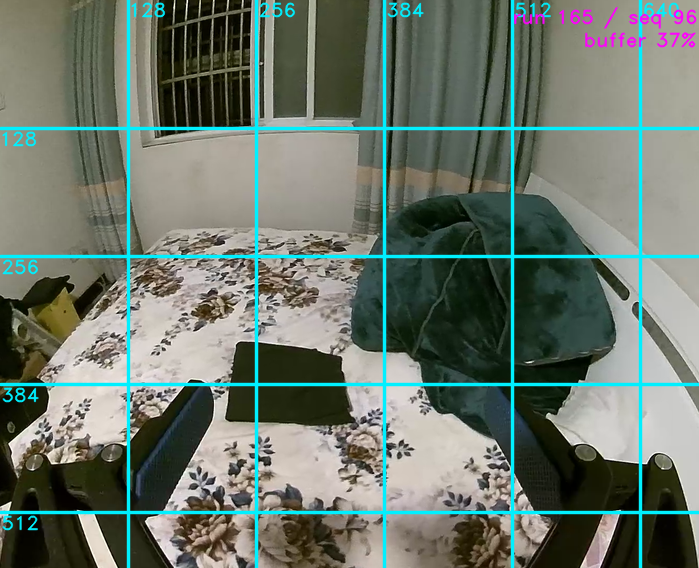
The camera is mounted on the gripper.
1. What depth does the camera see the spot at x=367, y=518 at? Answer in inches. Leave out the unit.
23.9
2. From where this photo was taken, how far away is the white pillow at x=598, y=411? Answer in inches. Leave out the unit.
23.7
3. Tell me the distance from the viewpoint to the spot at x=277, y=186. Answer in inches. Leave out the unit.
66.1
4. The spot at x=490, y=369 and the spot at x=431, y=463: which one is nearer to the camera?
spot at x=431, y=463
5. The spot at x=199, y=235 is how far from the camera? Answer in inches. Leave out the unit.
61.9
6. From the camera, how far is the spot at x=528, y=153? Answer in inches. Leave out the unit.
54.4
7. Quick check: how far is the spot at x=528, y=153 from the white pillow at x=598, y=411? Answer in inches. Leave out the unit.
51.3
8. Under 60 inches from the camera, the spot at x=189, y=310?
Yes.
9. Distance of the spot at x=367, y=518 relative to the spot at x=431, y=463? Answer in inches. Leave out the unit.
8.2
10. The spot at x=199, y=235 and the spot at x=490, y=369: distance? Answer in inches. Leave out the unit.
58.9
